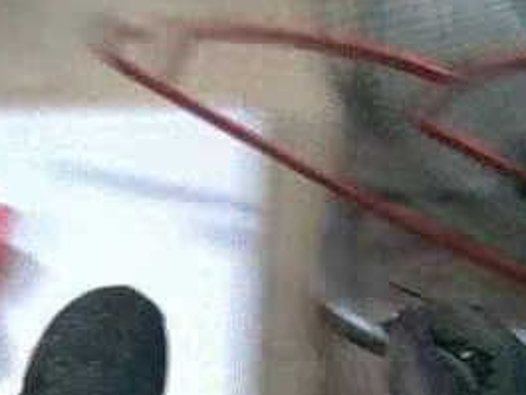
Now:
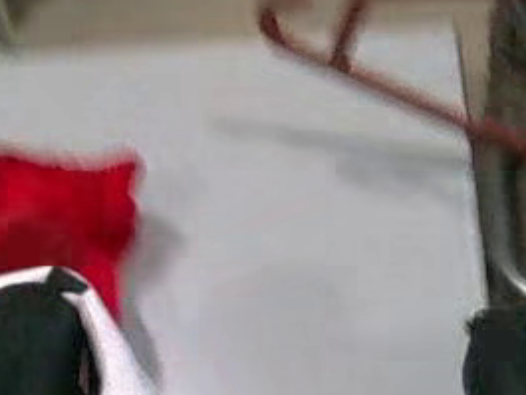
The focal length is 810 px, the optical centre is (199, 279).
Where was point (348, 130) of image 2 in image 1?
[180, 179]
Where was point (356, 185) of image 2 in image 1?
[182, 222]
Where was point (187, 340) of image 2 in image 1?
hidden
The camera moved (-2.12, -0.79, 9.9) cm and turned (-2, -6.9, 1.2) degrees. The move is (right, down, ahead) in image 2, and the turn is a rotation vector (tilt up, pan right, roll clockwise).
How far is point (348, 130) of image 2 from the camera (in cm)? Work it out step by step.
In image 1: (180, 179)
Lens distortion: small
Corrected for the turn = (180, 179) rotated by (2, 6.9, -1.2) degrees = (276, 149)
Disparity in x = 276 - 348 = -72 px
Pixels from centre = 276 - 199 = 77 px
Depth = (focal length · move right - pixels from centre · move ahead) / disparity = (810 · (-2.12) - 77 · 9.9) / (-72) = (-1717.2 - 762.3) / (-72) = -2479.5 / (-72) = 34.4 cm
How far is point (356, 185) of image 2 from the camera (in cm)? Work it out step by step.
In image 1: (182, 222)
Lens distortion: small
Corrected for the turn = (182, 222) rotated by (2, 6.9, -1.2) degrees = (278, 192)
Disparity in x = 278 - 356 = -78 px
Pixels from centre = 278 - 199 = 79 px
Depth = (focal length · move right - pixels from centre · move ahead) / disparity = (810 · (-2.12) - 79 · 9.9) / (-78) = (-1717.2 - 782.1) / (-78) = -2499.3 / (-78) = 32.0 cm
